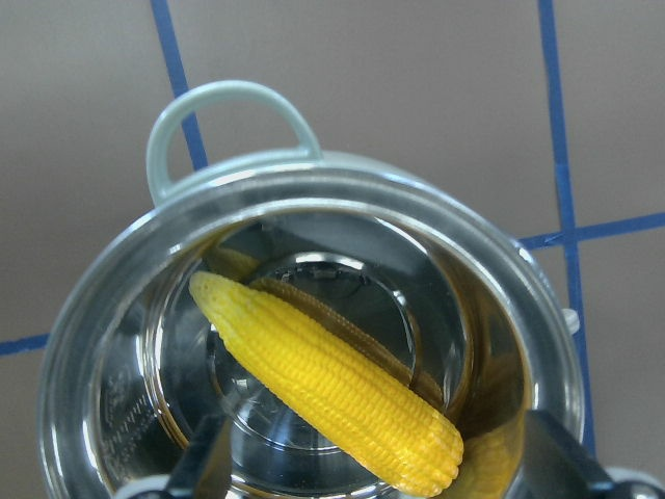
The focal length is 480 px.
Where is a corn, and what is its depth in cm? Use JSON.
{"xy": [338, 390], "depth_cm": 24.9}
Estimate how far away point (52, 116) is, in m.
0.304
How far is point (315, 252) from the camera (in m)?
0.290
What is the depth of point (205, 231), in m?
0.198
